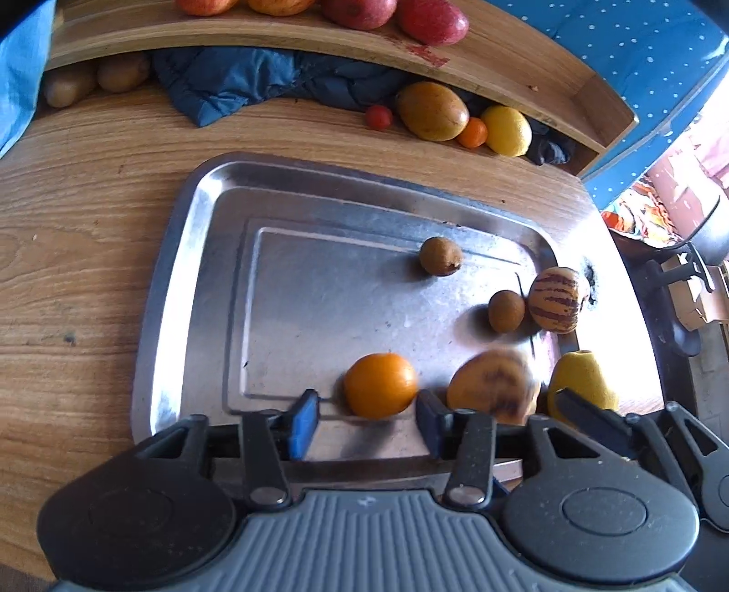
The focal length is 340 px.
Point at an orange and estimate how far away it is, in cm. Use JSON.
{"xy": [381, 385], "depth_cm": 15.8}
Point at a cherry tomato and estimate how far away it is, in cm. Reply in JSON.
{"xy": [378, 116], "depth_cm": 25.9}
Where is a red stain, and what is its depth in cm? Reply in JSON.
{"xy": [418, 50], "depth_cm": 24.3}
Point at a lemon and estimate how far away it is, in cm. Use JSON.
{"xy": [510, 132], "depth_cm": 28.8}
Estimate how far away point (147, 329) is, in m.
0.141
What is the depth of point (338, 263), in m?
0.206
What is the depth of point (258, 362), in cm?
16.9
